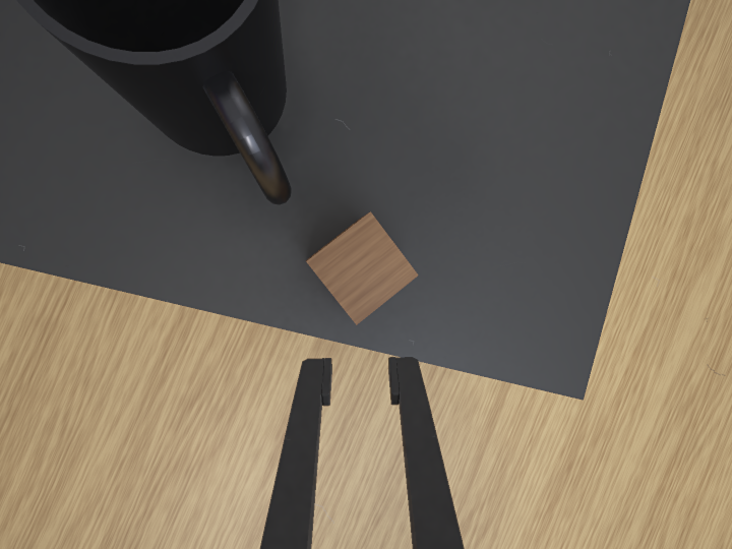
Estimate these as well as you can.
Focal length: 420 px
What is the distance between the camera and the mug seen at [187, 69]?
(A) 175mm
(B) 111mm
(B)
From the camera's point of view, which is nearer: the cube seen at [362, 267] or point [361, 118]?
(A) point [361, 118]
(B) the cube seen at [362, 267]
(B)
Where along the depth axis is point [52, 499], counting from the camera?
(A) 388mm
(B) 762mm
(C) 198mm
(C)
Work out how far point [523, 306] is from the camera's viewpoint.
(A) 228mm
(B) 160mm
(A)
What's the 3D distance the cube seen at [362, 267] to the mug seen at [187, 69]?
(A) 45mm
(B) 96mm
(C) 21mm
(B)
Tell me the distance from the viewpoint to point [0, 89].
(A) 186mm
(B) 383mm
(A)
